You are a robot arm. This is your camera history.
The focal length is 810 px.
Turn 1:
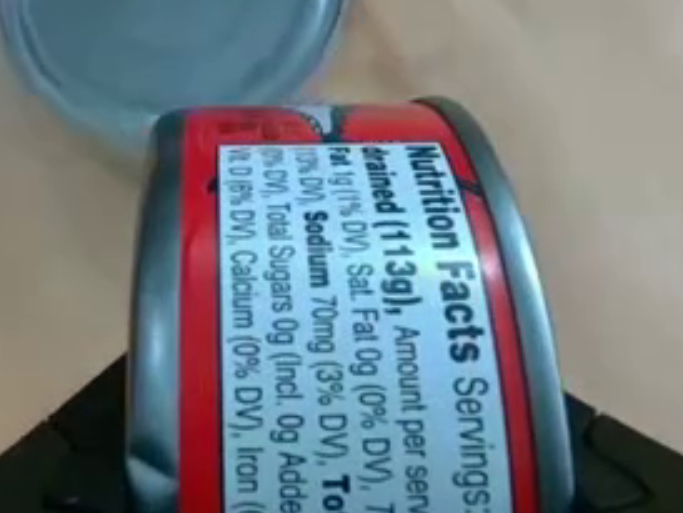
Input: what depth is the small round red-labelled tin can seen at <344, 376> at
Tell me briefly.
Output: Somewhere near 6.5 cm.
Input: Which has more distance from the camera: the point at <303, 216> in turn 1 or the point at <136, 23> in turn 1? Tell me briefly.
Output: The point at <136, 23> in turn 1, it's more distant.
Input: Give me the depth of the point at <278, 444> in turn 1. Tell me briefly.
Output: Maybe 6.3 cm.
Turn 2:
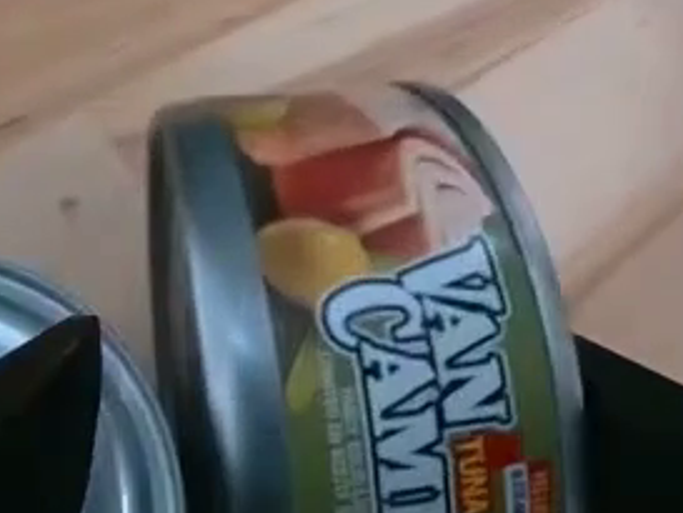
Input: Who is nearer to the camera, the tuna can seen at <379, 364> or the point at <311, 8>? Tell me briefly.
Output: The tuna can seen at <379, 364> is closest.
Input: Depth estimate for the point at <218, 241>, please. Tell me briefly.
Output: Roughly 8.0 cm from the viewpoint.
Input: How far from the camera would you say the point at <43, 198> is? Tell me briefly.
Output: Somewhere near 16.5 cm.
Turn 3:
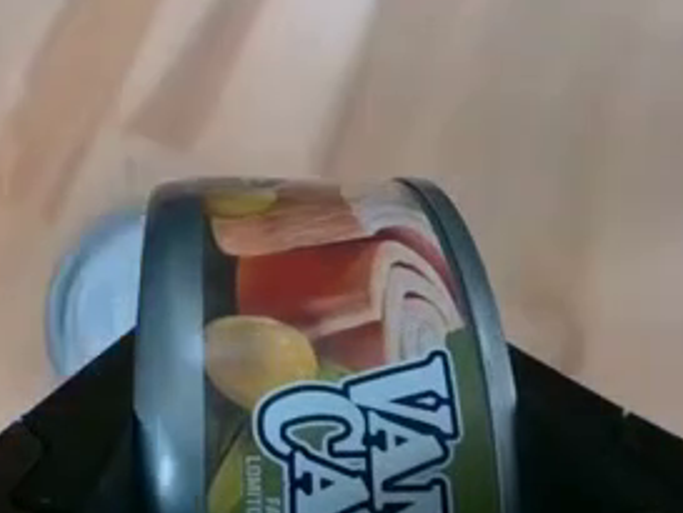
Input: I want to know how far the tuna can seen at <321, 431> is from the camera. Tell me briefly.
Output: The depth is 7.5 cm.
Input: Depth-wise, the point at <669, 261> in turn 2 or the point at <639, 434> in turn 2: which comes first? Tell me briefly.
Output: The nearer one is the point at <639, 434> in turn 2.
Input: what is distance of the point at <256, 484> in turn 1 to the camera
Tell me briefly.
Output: Looks like 6.2 cm.
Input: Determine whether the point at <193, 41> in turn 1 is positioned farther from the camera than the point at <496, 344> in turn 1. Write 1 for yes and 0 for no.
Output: 1
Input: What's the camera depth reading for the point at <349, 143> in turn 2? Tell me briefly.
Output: It's 8.9 cm away.
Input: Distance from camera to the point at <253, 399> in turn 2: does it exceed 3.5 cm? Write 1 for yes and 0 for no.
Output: 1
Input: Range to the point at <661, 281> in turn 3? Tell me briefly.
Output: It's about 34.7 cm away.
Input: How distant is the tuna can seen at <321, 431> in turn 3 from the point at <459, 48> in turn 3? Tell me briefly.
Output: Around 31.9 cm, point to point.
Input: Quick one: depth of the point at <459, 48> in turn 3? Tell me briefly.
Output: The point at <459, 48> in turn 3 sits about 37.1 cm away.
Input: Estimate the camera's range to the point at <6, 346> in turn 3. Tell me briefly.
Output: I'd say 31.9 cm.
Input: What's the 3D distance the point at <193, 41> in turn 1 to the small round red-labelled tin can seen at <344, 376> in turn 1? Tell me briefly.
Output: My estimate is 14.0 cm.
